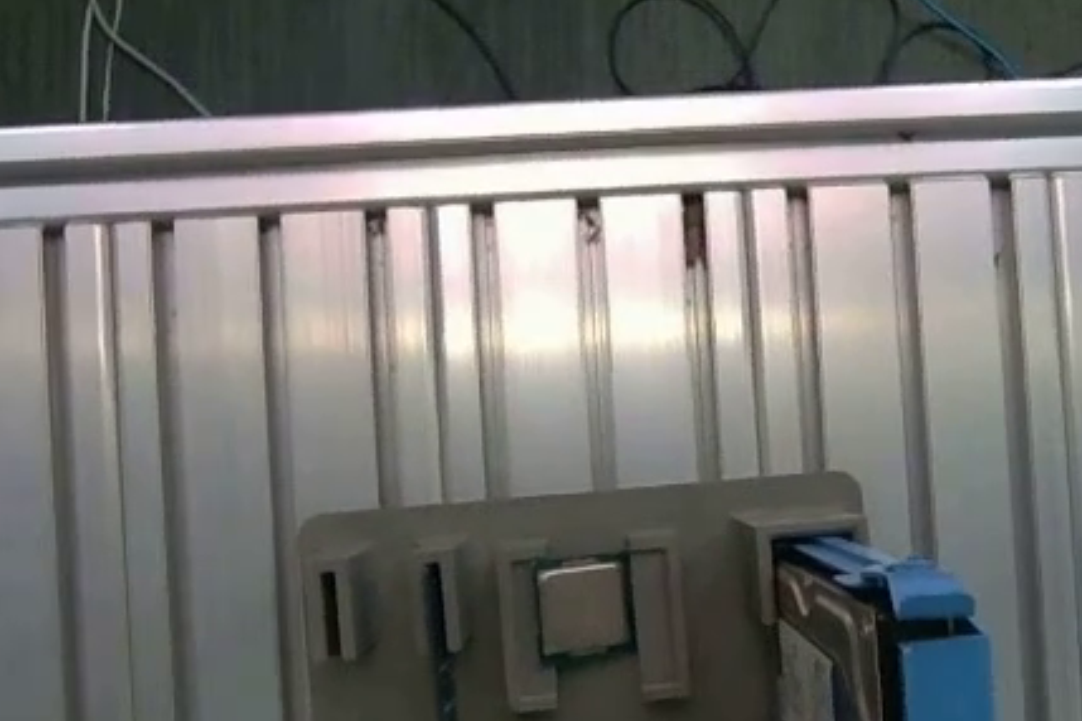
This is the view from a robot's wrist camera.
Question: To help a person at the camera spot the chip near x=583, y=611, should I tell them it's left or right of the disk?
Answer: left

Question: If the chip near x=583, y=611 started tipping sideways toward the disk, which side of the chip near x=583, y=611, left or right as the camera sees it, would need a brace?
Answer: right

